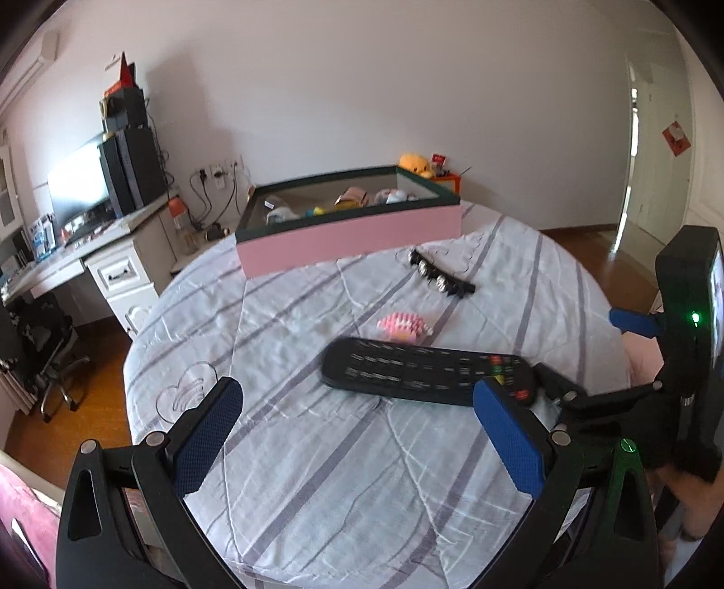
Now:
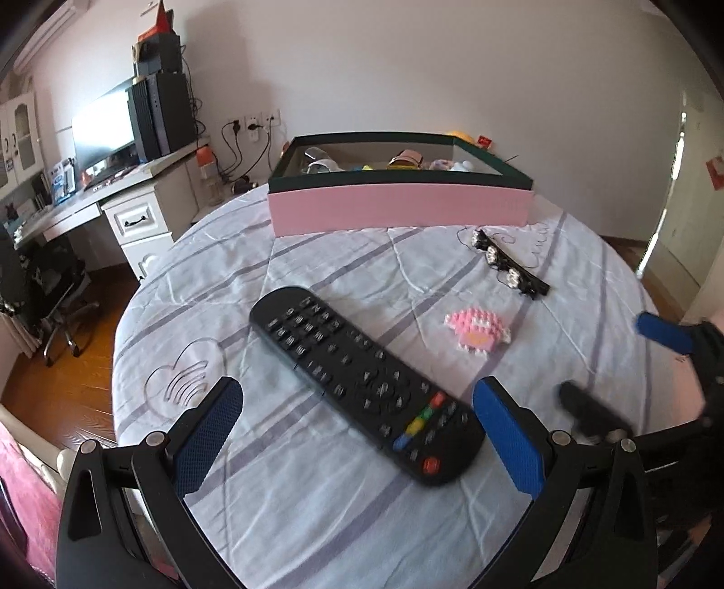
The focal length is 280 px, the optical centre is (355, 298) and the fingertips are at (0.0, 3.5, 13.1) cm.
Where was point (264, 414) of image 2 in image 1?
[247, 408]
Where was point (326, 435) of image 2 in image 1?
[293, 415]
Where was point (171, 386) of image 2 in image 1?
[177, 400]
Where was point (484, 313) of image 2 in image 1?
[406, 315]
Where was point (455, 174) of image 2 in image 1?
[390, 205]
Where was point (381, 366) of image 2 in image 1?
[330, 363]
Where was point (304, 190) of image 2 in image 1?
[265, 238]
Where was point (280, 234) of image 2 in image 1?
[249, 276]
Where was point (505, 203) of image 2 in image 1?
[438, 221]
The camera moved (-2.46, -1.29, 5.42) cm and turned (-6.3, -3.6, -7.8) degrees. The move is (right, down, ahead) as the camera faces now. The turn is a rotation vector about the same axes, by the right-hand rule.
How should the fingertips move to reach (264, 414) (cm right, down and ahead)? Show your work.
Same point in image 1: (247, 408)
Lens distortion: large, but it mostly cancels out here
Without the rotation = (247, 408) rotated by (6.3, 3.6, 7.8) degrees = (259, 358)
Disparity in y = 358 − 414 = -56 px
Pixels from centre = 358 − 298 = 60 px
Depth = (focal length × move down − pixels from centre × move ahead) ÷ disparity = (280 × (-1.29) − 60 × 5.42) ÷ (-56) = (-361.2 − 325.2) ÷ (-56) = -686.4 ÷ (-56) = 12.3 cm
Right of the camera ≈ -4.4 cm
Down from the camera ≈ 5.6 cm
Offset = (right, down, depth) − fingertips = (-4.4, 5.6, 12.3) − (0.0, 3.5, 13.1) = (-4.4, 2.1, -0.8) cm
If I closed now, would that point be between the fingertips? no
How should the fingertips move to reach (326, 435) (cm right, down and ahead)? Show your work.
Same point in image 1: (293, 415)
Lens distortion: small
Without the rotation = (293, 415) rotated by (6.3, 3.6, 7.8) degrees = (301, 371)
Disparity in y = 371 − 435 = -64 px
Pixels from centre = 371 − 298 = 73 px
Depth = (focal length × move down − pixels from centre × move ahead) ÷ disparity = (280 × (-1.29) − 73 × 5.42) ÷ (-64) = (-361.2 − 395.66) ÷ (-64) = -756.86 ÷ (-64) = 11.8 cm
Right of the camera ≈ -1.3 cm
Down from the camera ≈ 6.3 cm
Offset = (right, down, depth) − fingertips = (-1.3, 6.3, 11.8) − (0.0, 3.5, 13.1) = (-1.3, 2.8, -1.3) cm
If I closed now, would that point be between the fingertips? no
